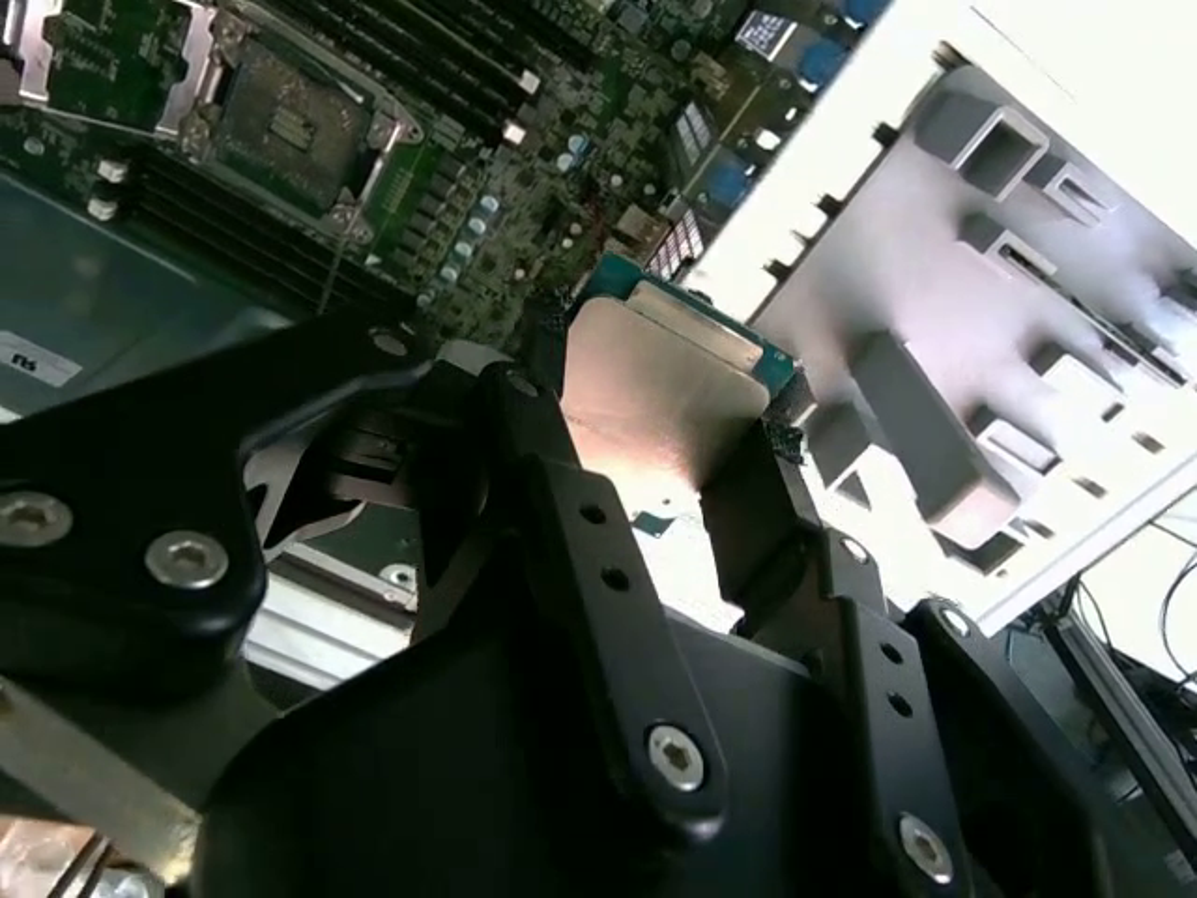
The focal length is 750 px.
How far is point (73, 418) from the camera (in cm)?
7.1
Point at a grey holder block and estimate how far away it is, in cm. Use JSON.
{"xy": [982, 139], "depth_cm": 32.8}
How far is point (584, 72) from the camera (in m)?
0.318
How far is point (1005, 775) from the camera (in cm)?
9.1
